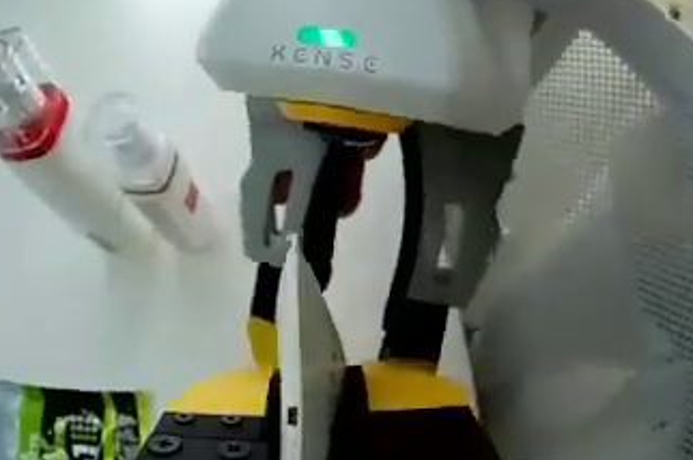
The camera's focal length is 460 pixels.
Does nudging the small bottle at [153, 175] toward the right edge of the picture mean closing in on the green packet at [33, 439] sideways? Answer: no
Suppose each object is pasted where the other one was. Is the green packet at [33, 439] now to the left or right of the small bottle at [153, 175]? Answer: right
